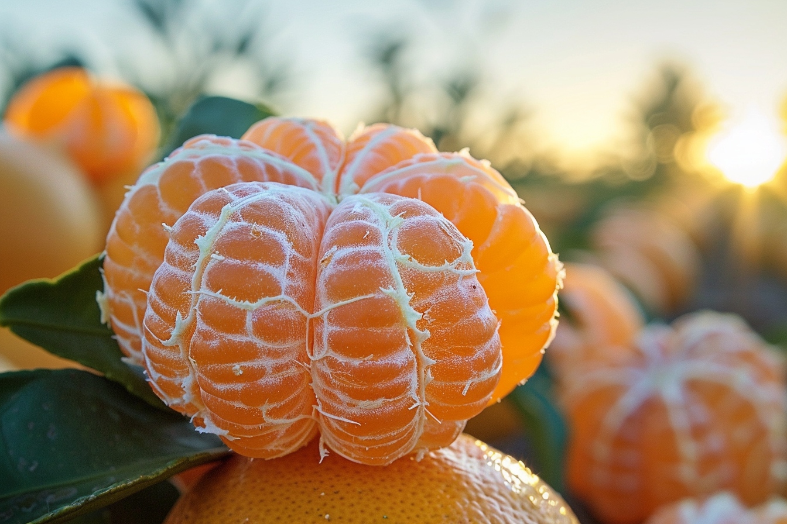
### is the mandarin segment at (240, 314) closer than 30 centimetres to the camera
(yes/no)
Yes

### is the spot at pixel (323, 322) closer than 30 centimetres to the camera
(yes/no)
Yes

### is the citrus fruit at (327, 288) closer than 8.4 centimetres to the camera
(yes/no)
No

